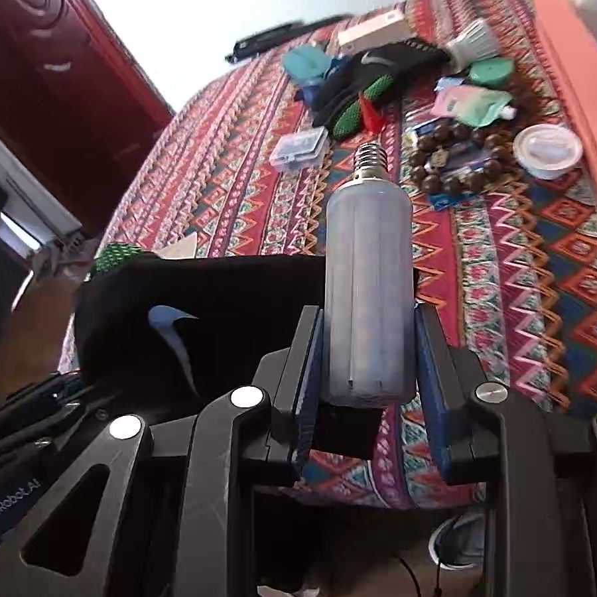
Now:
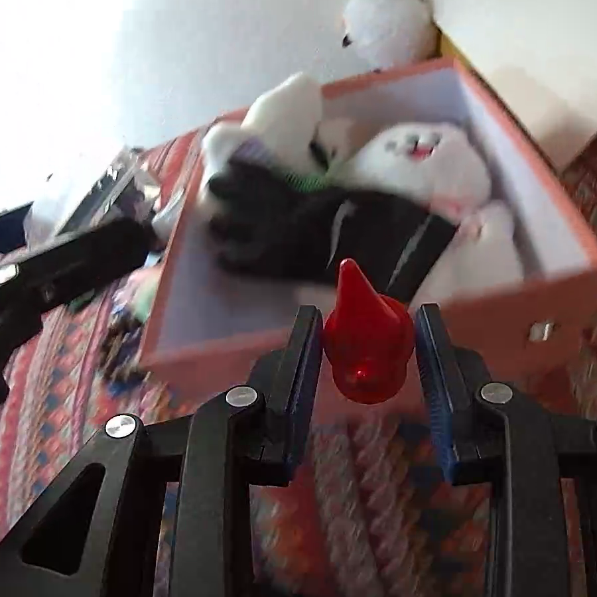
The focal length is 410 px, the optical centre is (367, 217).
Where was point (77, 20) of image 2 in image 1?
out of view
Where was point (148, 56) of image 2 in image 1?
out of view
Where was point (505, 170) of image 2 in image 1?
out of view
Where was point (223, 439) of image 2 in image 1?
on the gripper
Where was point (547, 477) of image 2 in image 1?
on the gripper
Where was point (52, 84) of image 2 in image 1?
out of view
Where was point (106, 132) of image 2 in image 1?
out of view
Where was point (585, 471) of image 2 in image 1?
on the gripper
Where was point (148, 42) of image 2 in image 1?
out of view
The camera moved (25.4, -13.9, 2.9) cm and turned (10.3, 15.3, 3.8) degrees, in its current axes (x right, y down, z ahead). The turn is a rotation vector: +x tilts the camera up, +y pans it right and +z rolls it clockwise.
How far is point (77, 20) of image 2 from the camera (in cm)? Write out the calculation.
Same point in image 1: out of view, so can't triangulate
Estimated depth ≈ 66.9 cm
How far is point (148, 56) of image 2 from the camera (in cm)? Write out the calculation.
Same point in image 1: out of view, so can't triangulate
Estimated depth ≈ 76.7 cm
